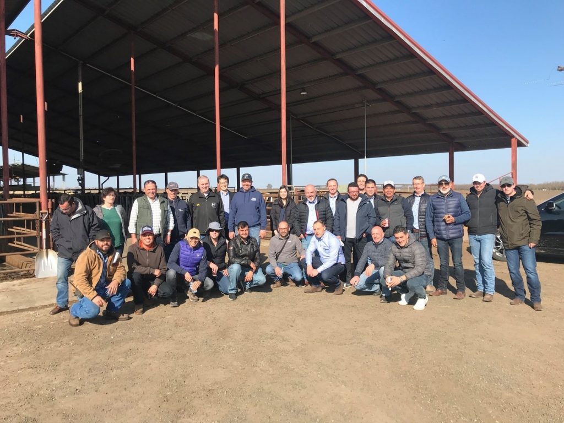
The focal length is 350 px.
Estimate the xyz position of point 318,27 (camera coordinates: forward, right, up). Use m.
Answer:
(10.12, 1.03, 5.25)

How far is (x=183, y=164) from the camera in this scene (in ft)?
95.2

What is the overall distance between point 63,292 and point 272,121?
14.4 metres

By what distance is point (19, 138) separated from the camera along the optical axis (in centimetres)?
2572

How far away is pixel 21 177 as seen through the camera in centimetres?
3344

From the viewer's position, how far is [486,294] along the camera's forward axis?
4.73m

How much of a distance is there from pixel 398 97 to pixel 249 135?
365 inches

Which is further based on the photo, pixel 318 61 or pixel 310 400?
pixel 318 61

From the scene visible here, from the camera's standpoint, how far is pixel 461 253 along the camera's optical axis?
15.6 feet

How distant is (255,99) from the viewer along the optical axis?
15.1 meters

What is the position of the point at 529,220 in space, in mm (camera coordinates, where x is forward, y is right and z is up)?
(4391, 3056, -106)

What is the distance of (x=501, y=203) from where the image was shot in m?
4.62

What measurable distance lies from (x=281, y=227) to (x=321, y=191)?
7.53m

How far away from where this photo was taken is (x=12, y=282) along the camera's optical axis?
5594 millimetres

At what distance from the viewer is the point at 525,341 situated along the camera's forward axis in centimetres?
349

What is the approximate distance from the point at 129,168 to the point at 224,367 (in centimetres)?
3232

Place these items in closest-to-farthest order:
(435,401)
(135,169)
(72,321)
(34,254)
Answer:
(435,401) < (72,321) < (34,254) < (135,169)

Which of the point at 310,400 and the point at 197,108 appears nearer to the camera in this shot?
the point at 310,400

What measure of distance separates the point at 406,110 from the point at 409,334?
468 inches

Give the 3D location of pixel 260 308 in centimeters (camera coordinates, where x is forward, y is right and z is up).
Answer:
(455, -27, -124)

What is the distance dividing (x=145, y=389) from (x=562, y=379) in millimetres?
3220

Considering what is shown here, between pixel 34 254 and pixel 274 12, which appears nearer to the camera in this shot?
pixel 34 254

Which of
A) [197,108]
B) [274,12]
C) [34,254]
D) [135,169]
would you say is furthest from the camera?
[197,108]
